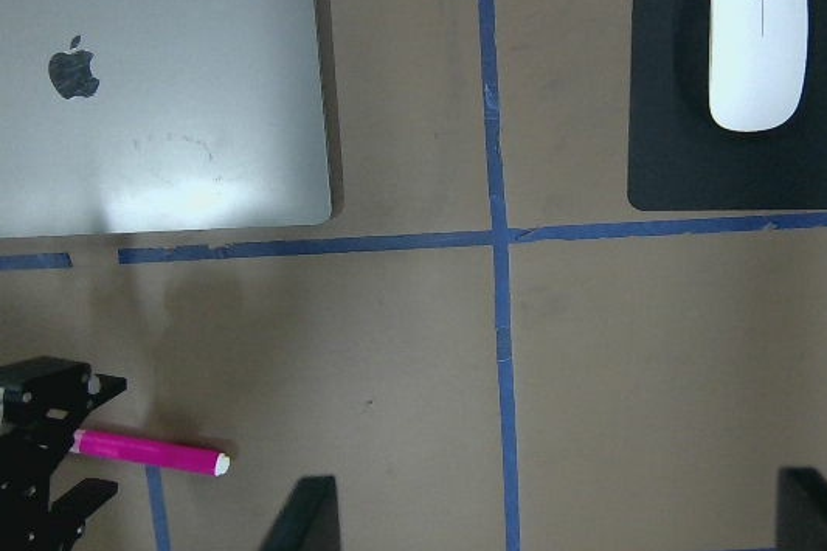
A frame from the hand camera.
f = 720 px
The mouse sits 35.8 cm from the gripper's fingertips.
